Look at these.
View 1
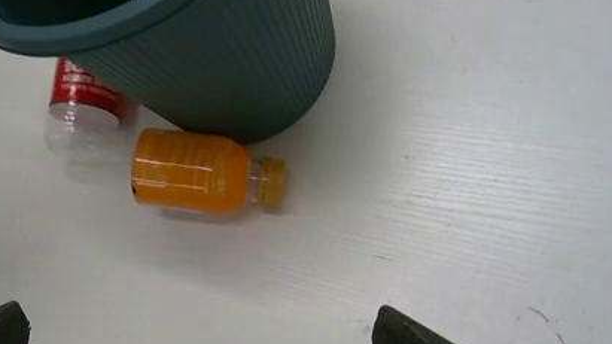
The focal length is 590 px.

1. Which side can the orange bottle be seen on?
left
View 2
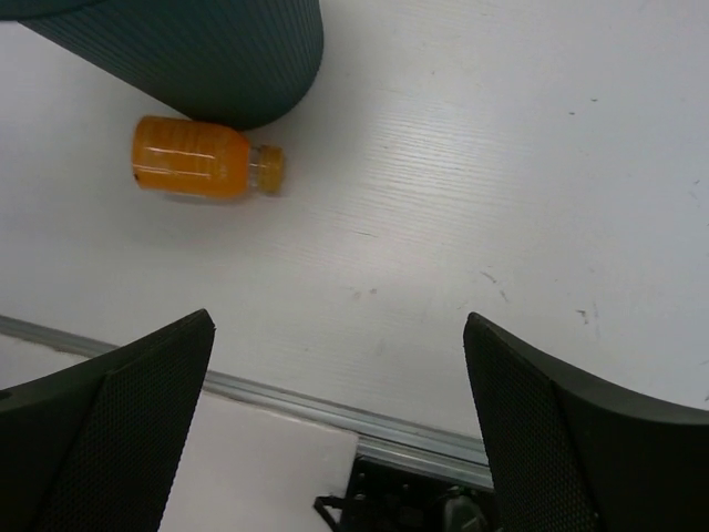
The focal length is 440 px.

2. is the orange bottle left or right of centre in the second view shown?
left
